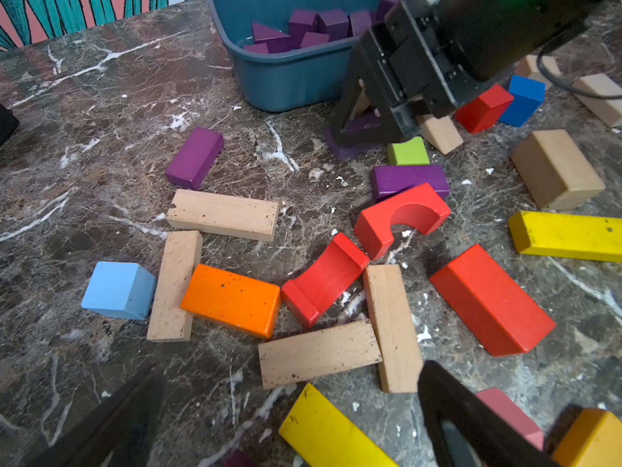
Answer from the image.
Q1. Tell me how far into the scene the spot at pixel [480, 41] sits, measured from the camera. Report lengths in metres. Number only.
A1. 0.146

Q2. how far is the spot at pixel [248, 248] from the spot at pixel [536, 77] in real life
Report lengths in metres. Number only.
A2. 0.352

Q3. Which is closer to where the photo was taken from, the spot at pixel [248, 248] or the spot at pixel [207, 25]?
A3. spot at pixel [248, 248]

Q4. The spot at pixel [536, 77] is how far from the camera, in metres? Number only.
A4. 0.302

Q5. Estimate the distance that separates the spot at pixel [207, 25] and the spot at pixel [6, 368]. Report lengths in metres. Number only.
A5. 0.415

